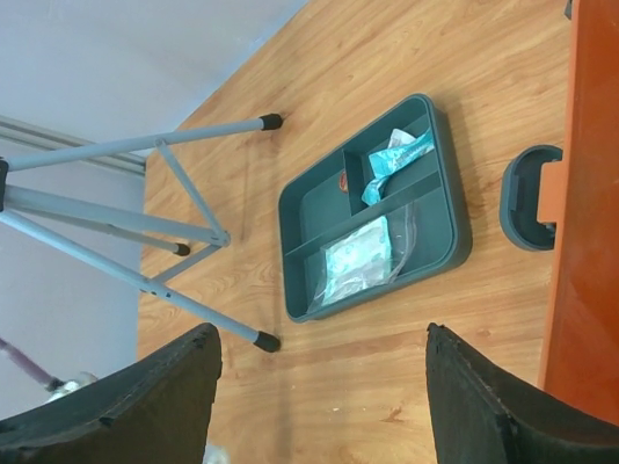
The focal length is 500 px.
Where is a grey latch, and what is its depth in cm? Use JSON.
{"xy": [529, 197], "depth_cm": 22.3}
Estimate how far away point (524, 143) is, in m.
0.37
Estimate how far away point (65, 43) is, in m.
0.69
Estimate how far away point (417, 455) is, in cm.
40.0
